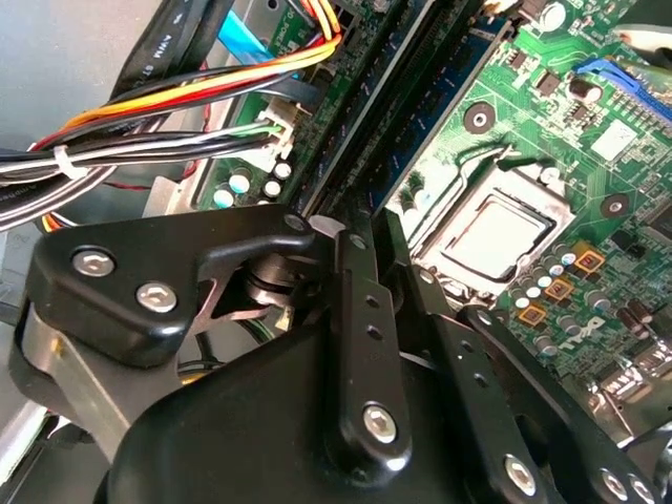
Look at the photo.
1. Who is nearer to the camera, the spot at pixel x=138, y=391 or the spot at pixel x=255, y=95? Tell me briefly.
The spot at pixel x=138, y=391 is closer.
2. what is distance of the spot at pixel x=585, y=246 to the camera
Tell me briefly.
It's 18.3 cm away.
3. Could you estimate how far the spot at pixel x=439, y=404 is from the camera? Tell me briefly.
Close to 8.4 cm.
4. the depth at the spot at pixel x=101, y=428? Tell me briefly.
Maybe 6.6 cm.
